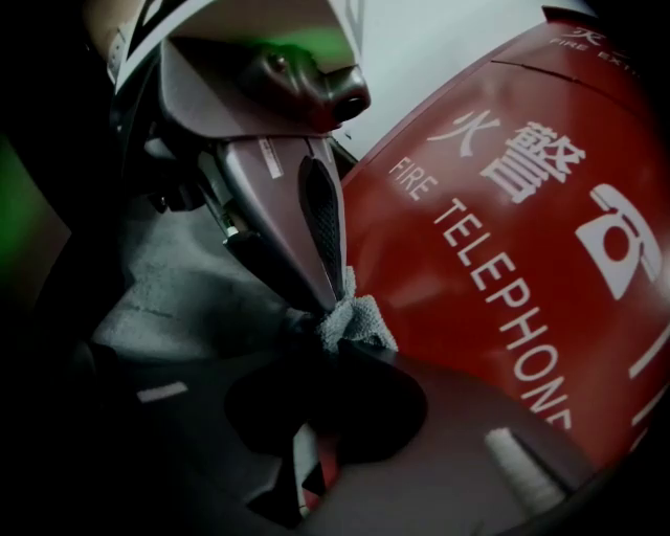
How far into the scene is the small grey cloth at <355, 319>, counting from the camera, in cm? 8.8
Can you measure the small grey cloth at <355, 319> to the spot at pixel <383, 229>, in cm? 6.4
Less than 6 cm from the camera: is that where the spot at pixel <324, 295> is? nope
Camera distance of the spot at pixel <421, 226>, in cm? 8.6
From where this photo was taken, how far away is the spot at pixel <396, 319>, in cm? 8.3
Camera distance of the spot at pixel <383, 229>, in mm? 107
